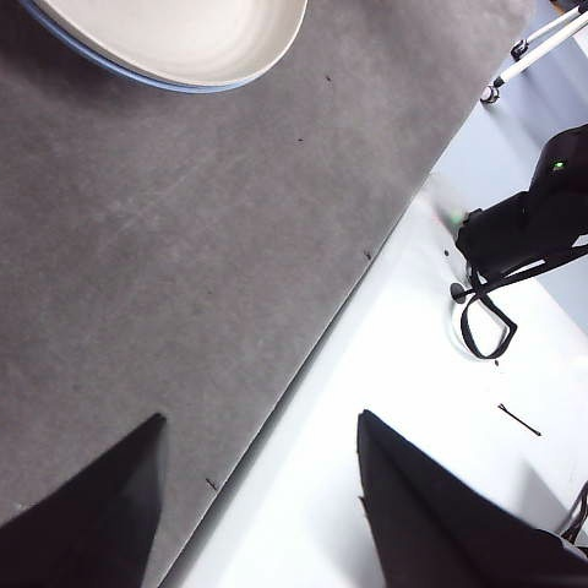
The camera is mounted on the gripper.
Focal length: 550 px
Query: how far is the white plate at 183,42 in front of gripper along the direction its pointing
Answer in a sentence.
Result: That'd be 29.6 cm.
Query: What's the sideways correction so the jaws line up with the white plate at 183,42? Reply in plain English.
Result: 5.4 cm to the left to line up with the white plate at 183,42.
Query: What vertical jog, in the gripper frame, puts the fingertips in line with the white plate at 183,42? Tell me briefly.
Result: Approximately 9.8 cm up.
